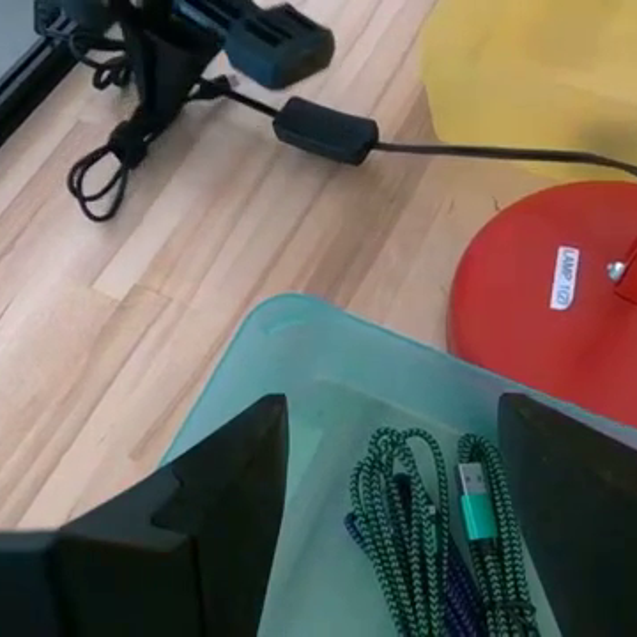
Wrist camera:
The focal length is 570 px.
How far away from the fingertips is the teal bin @ [363, 381]? No need to be exact.
Answer:
16 centimetres.
